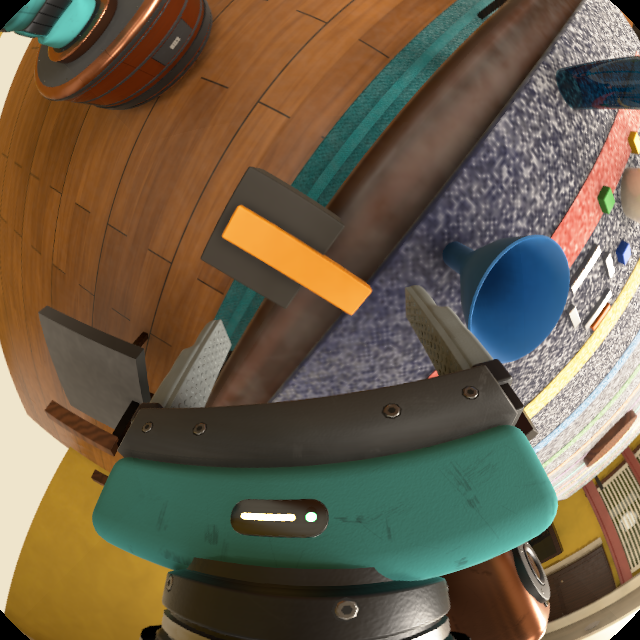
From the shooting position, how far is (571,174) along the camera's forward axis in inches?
7.02

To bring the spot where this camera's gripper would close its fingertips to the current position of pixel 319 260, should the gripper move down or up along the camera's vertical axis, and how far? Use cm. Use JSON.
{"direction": "up", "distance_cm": 4.5}

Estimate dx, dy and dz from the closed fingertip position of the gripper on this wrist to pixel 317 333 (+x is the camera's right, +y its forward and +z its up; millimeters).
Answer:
(1, 150, -17)

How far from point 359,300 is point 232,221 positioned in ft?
0.403

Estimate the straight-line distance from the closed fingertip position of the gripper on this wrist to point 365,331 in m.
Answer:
0.147

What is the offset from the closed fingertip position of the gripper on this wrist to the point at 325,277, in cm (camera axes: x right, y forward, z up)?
(0.9, 5.6, 3.3)

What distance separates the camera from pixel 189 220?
90.9cm

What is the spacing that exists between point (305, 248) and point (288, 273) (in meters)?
0.025

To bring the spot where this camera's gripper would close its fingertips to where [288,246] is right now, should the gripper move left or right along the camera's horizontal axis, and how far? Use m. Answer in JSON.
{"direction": "left", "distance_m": 0.020}

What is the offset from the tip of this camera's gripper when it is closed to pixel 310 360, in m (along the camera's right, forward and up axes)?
(-0.007, 0.155, -0.050)

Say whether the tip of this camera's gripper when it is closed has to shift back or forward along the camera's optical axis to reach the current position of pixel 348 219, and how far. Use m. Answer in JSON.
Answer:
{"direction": "forward", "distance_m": 0.085}

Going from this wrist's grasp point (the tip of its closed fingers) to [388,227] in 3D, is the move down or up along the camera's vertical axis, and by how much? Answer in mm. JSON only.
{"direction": "up", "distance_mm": 90}

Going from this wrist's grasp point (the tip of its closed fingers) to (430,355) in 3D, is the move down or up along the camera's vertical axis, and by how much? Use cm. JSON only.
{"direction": "down", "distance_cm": 1.8}

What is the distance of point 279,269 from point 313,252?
0.101ft

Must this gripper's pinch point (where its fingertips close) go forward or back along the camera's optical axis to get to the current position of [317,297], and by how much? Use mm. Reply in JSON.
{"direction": "forward", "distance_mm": 127}

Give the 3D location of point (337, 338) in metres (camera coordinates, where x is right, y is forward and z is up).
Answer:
(0.020, 0.292, -0.021)

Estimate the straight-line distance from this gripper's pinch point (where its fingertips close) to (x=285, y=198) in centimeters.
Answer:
9.8

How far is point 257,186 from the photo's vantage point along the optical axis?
0.579 feet

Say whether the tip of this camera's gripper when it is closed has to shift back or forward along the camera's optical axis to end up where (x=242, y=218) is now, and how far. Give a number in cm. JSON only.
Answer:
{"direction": "forward", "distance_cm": 3.1}

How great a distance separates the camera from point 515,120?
161 millimetres
